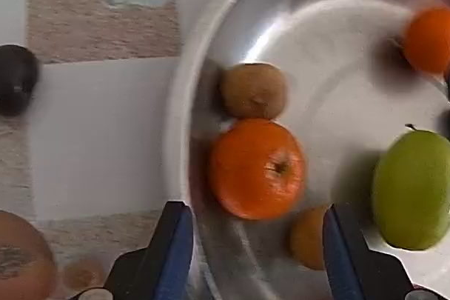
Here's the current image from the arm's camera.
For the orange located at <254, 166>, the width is 3.4 centimeters.
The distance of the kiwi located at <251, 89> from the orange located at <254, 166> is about 3.1 centimeters.
